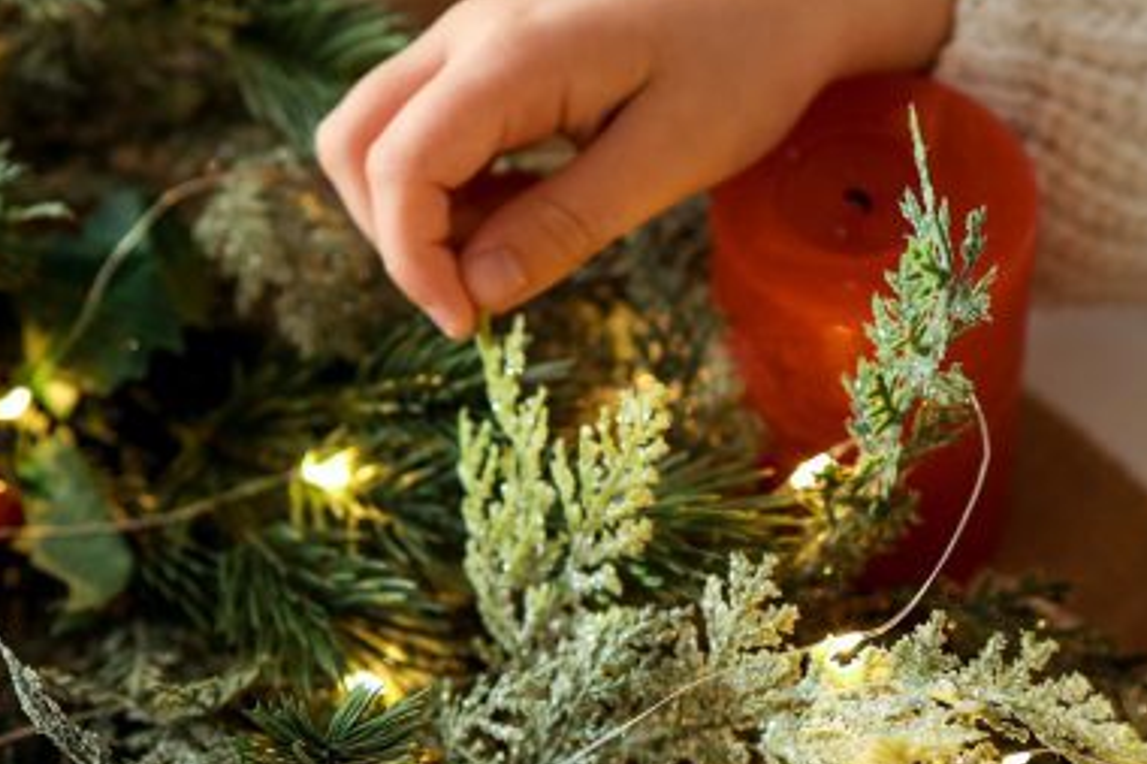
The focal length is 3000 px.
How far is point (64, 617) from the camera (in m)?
0.60
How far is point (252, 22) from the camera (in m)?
0.65
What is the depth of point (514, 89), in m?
0.57
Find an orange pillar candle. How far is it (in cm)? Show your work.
Pixel: (834, 276)
Opposite edges: (846, 83), (922, 578)
Size in pixels = √((922 - 846)² + (578 - 83)²) = 501 px
Actual size ≈ 9.7 cm
Depth = focal length × actual size / size in pixels = 3000 × 9.7 / 501 = 58.1 cm
